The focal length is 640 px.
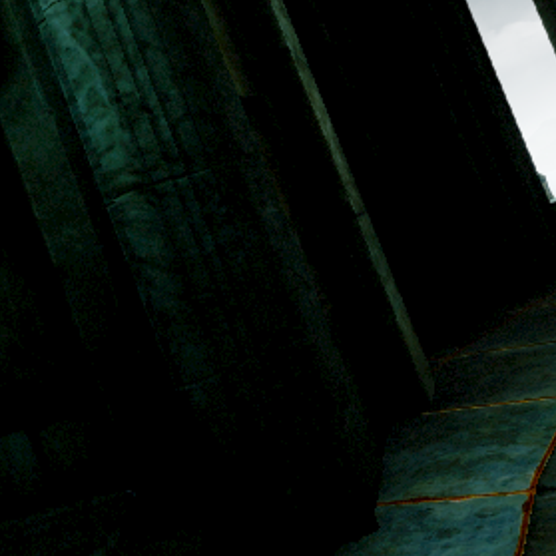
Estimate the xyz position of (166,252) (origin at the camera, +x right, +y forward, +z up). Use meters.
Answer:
(-0.33, 1.81, 0.08)

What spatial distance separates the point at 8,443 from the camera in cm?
282

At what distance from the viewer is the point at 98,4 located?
5.95 feet

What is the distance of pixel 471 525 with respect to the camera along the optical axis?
183 cm

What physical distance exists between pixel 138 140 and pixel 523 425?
5.44 ft

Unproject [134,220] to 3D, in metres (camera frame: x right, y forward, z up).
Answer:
(-0.42, 1.81, 0.17)

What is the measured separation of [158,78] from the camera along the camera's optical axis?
190cm

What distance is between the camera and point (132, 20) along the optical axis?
188 cm

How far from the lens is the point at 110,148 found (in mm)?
1795

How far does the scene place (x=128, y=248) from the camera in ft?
6.20

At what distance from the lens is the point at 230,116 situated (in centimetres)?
217

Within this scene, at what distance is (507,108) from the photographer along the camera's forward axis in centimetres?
471

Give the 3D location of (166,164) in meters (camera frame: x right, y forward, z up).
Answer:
(-0.34, 1.85, 0.34)
